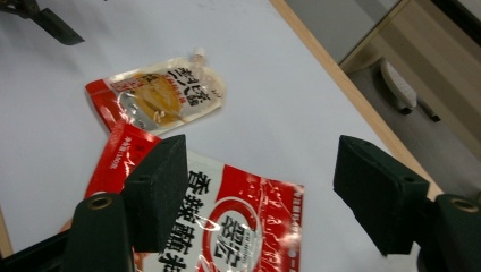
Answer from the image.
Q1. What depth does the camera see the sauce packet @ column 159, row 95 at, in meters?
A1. 0.286 m from the camera.

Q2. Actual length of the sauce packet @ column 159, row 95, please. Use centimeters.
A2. Best guess, 16.2 cm.

